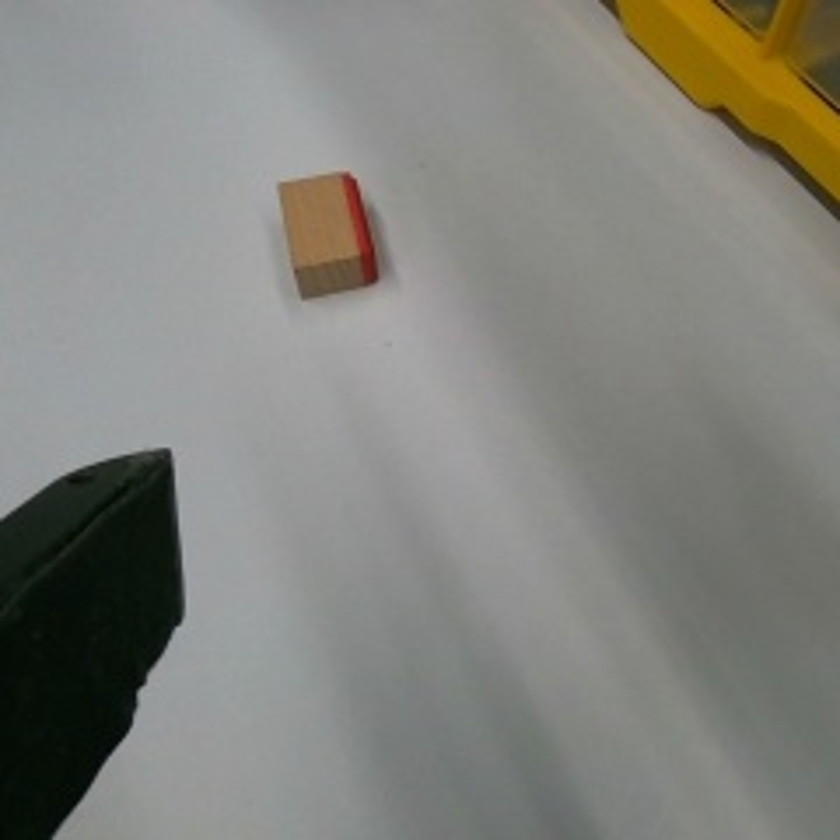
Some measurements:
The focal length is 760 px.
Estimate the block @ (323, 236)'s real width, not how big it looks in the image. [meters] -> I'd estimate 0.024 m.
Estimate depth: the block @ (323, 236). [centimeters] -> Roughly 22.8 cm.
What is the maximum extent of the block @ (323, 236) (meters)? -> Roughly 0.039 m.
